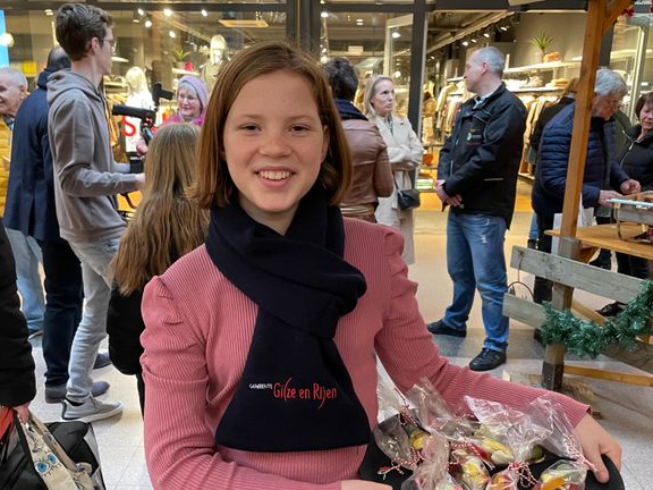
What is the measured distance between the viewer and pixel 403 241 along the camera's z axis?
1.07 meters

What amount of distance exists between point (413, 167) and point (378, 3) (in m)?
2.81

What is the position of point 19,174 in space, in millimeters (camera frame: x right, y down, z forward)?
(-1460, -337, 2730)

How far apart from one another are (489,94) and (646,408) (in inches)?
72.7

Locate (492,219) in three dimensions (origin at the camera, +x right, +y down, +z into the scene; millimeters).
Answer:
(961, -148, 3401)

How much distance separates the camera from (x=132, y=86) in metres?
6.37

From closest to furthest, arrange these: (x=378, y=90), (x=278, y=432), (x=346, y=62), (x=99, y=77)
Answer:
(x=278, y=432) < (x=99, y=77) < (x=346, y=62) < (x=378, y=90)

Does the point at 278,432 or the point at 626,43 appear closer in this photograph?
the point at 278,432

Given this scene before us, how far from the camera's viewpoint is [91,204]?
253 centimetres

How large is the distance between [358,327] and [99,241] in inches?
75.5

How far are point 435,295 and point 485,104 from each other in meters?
1.80

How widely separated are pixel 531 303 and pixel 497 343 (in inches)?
21.5

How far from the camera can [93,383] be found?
296 centimetres

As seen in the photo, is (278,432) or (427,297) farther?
(427,297)

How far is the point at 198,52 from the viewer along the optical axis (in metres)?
6.50

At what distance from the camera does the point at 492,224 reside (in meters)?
3.40

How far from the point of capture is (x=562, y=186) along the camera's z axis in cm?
355

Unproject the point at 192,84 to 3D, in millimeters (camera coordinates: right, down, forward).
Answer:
(-761, -908, 3273)

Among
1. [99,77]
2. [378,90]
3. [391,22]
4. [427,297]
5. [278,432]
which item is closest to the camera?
[278,432]

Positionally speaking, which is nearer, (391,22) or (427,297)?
(427,297)

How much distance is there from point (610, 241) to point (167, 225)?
6.80 ft

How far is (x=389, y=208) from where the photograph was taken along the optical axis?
12.2ft

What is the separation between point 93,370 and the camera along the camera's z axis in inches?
127
